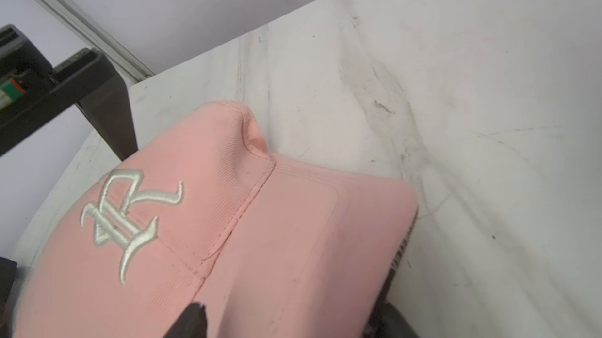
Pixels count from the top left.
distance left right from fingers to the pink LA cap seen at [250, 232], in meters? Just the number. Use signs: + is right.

-0.023

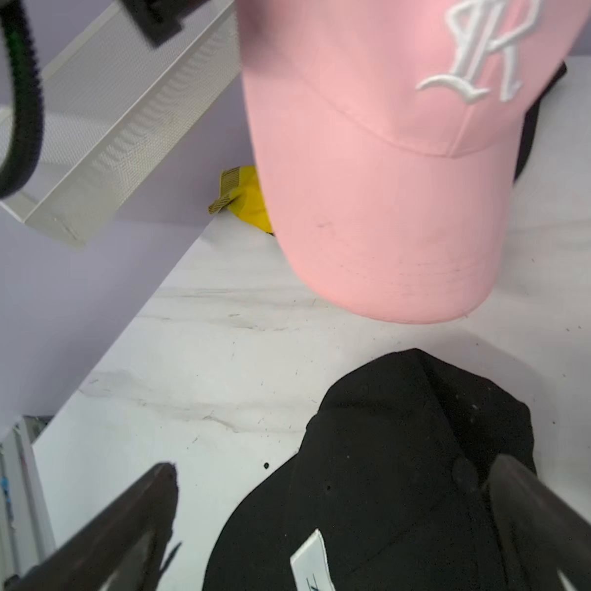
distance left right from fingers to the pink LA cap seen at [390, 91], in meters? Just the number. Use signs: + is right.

0.018

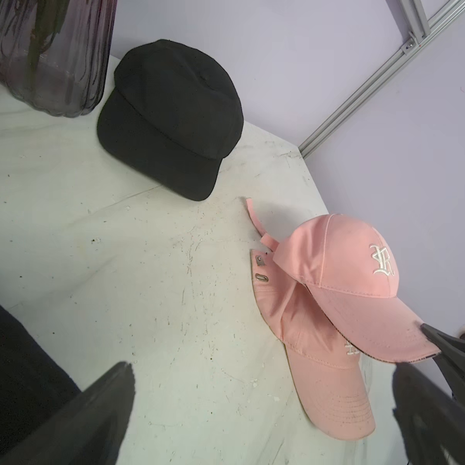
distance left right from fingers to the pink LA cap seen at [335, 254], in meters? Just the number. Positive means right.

0.093

